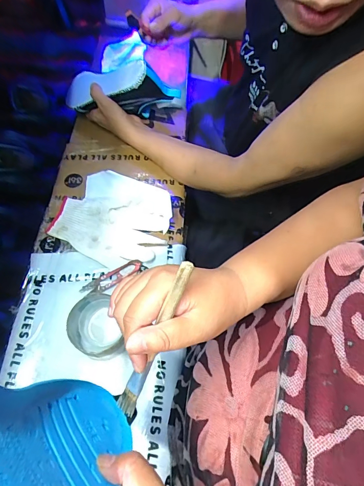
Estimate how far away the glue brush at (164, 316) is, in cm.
26.2
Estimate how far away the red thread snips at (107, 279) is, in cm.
50.8
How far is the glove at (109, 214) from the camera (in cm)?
55.2
